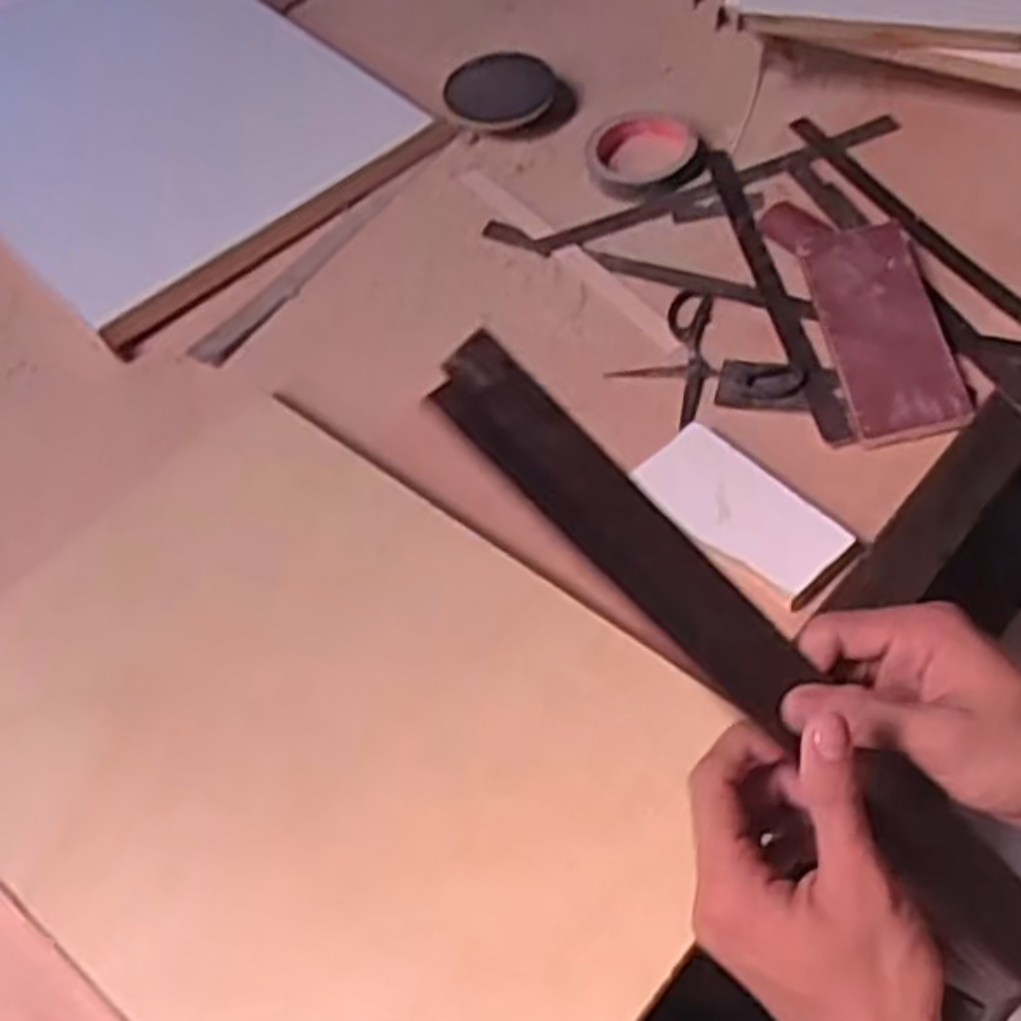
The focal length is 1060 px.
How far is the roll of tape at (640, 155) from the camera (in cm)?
88.6
